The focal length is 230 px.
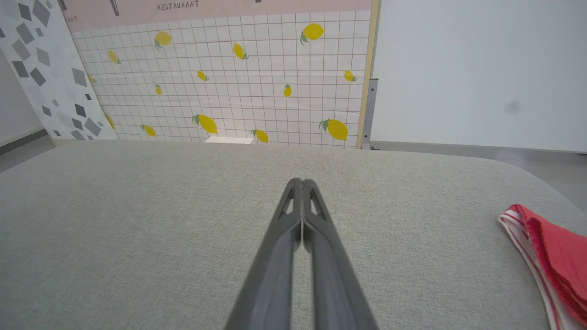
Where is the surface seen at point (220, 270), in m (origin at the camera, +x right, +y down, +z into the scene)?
(-0.073, 0.107, 0.226)

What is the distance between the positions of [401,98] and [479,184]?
753 millimetres

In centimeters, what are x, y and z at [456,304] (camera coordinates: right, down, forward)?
(14.1, 12.2, 19.2)

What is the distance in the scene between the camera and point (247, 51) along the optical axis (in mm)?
853

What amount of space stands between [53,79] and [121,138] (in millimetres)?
430

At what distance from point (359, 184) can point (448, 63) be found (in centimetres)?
87.7

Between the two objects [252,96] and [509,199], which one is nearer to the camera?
[509,199]

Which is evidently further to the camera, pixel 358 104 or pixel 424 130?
pixel 424 130

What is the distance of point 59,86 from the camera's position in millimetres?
1109

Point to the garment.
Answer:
(550,256)

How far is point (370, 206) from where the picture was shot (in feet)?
0.97

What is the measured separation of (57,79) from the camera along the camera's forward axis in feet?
3.55

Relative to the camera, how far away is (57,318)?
19.3cm

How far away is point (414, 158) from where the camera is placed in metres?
0.42

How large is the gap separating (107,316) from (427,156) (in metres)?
0.51

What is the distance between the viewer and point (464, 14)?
0.81 metres

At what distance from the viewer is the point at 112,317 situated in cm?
19.3

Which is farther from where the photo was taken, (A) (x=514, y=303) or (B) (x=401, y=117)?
(B) (x=401, y=117)
